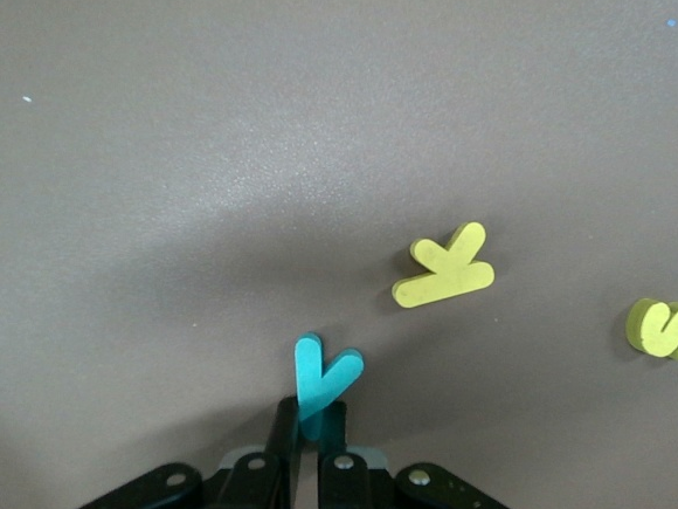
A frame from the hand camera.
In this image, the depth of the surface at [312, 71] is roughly 15.0 cm.
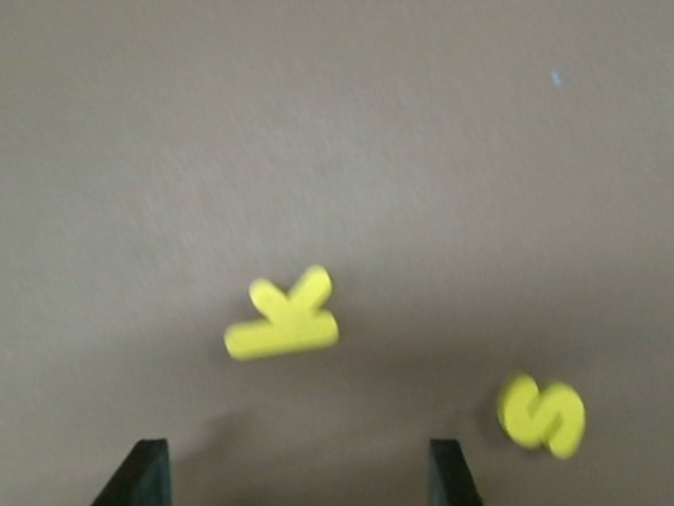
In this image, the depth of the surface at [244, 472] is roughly 19.7 cm.
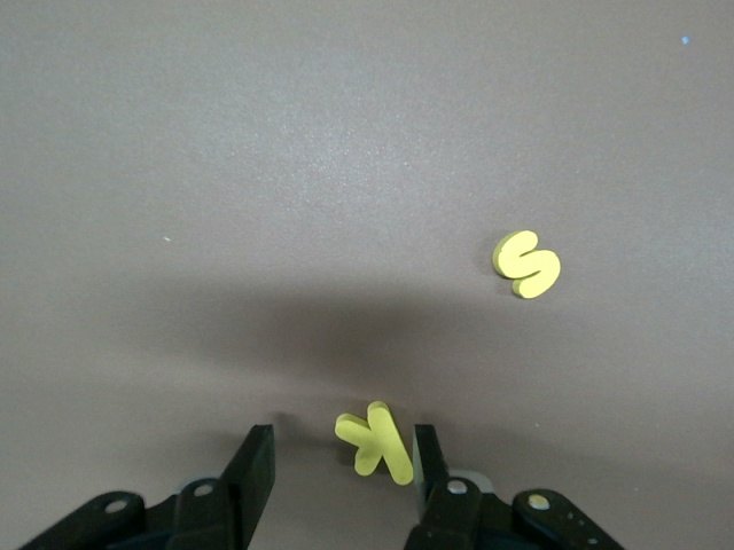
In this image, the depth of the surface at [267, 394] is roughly 17.6 cm.
